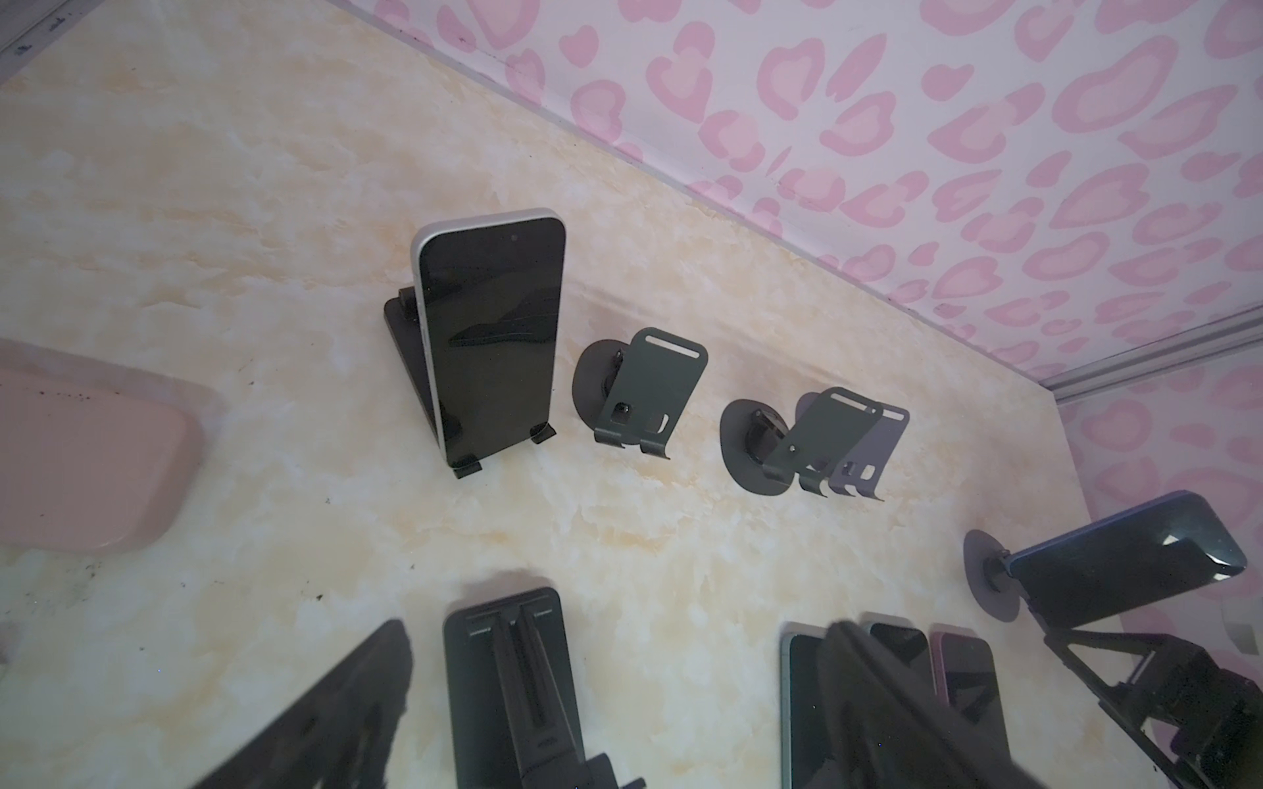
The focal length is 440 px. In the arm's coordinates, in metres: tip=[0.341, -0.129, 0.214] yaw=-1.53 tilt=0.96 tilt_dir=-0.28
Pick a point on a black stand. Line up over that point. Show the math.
Black stand: pixel (402, 340)
Spot straight below the gripper: (475, 627)
Error right in the image ≈ -0.065 m
Error up in the image ≈ 0.165 m
Image right, in the arm's axes = (cos(yaw), sin(yaw)) = (cos(-1.53), sin(-1.53)) = (0.041, -0.999)
Image up, in the arm's axes = (-sin(yaw), cos(yaw)) = (0.999, 0.041)
Move = error right × image right + error up × image up = -0.065 × (0.041, -0.999) + 0.165 × (0.999, 0.041) = (0.162, 0.072) m
Goal = tip + move = (0.341, -0.129) + (0.162, 0.072) = (0.503, -0.057) m
Distance to move = √(0.162² + 0.072²) = 0.177 m
Lined up before moving (within 0.02 m)? 0.177 ≥ 0.02, so no
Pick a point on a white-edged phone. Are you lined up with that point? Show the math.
White-edged phone: pixel (488, 334)
Spot straight below the gripper: (475, 627)
Error right in the image ≈ -0.021 m, ignoring height (the point only appears right of the landing spot because of the viewpoint)
Error up in the image ≈ 0.126 m
Image right, in the arm's axes = (cos(yaw), sin(yaw)) = (cos(-1.53), sin(-1.53)) = (0.041, -0.999)
Image up, in the arm's axes = (-sin(yaw), cos(yaw)) = (0.999, 0.041)
Move = error right × image right + error up × image up = -0.021 × (0.041, -0.999) + 0.126 × (0.999, 0.041) = (0.125, 0.026) m
Goal = tip + move = (0.341, -0.129) + (0.125, 0.026) = (0.466, -0.103) m
Distance to move = √(0.125² + 0.026²) = 0.128 m
Lined up (within 0.02 m)? 0.128 ≥ 0.02, so no
